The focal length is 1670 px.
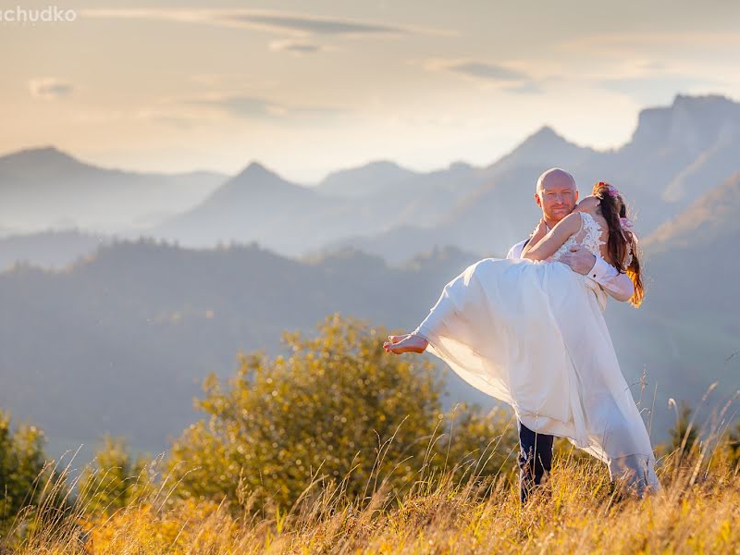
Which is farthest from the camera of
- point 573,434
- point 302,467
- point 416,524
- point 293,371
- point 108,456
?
point 108,456

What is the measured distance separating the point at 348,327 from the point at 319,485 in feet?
34.7

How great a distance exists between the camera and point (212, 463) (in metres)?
45.7

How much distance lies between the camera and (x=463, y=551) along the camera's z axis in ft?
21.3

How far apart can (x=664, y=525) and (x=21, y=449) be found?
178ft

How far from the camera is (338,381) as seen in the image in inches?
1817

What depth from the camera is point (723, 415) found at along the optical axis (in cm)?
818

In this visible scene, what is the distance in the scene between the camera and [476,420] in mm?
52436

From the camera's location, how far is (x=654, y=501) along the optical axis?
6617 millimetres

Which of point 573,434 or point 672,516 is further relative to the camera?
point 573,434

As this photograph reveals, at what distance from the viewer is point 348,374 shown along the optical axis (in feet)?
153

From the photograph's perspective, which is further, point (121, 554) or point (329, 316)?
point (329, 316)

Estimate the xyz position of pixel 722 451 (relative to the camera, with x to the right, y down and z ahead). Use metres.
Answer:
(1.99, 0.98, 9.44)

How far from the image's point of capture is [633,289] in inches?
377

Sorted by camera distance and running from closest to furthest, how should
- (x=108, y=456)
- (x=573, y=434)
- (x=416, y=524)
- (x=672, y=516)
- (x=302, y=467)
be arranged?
(x=672, y=516) < (x=416, y=524) < (x=573, y=434) < (x=302, y=467) < (x=108, y=456)

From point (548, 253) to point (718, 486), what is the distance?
6.70 feet

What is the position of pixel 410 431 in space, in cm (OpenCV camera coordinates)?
(103, 394, 4278)

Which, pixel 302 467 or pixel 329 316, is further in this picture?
pixel 329 316

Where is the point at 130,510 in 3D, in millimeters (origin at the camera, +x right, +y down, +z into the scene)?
(-1241, 1208, 8688)

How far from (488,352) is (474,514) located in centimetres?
202

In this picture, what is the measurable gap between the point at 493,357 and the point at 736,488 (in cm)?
279

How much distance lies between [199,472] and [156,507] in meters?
36.5

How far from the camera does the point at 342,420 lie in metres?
44.1
